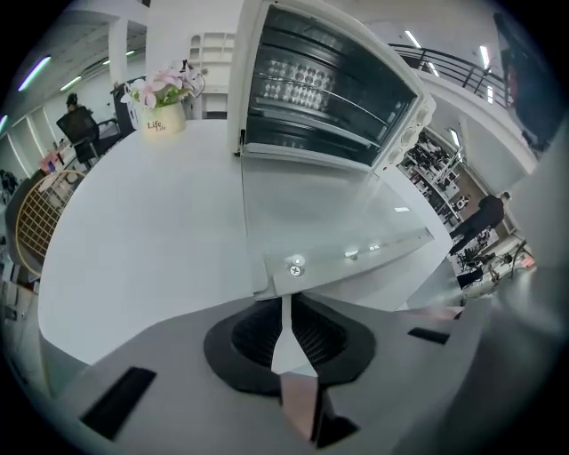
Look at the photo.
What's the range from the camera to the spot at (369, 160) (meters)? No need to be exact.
It's roughly 0.31 meters from the lens.
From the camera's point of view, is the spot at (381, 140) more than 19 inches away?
no
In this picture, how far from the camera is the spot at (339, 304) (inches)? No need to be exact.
I'd estimate 3 inches.
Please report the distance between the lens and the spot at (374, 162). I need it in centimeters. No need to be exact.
31 centimeters, roughly.
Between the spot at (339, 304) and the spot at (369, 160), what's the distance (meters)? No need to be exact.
Close to 0.38 meters.
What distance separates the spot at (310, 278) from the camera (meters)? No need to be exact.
It's roughly 0.10 meters from the lens.
